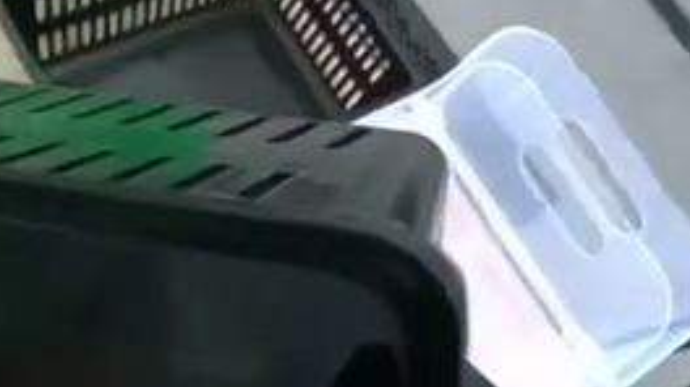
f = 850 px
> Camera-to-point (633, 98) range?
About 178.4 centimetres.
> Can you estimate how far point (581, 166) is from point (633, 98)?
About 150.5 centimetres.
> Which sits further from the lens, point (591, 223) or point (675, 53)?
Point (675, 53).
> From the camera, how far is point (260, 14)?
About 45.2 centimetres.
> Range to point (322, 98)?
About 44.5 centimetres.
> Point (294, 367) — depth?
About 14.8 centimetres.
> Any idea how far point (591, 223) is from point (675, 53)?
About 164.9 centimetres.
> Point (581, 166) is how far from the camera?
About 37.4 centimetres.
